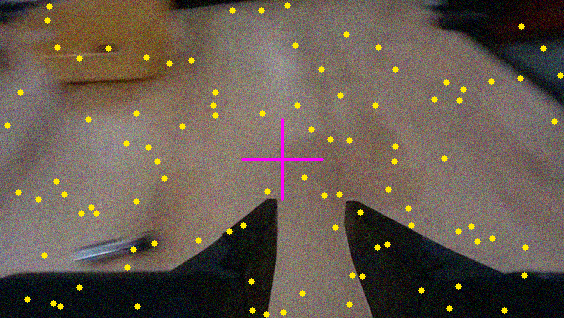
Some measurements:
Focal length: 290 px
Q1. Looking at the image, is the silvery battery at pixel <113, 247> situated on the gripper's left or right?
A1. Left.

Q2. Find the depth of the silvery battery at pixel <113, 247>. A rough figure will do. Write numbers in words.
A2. Seventeen centimetres.

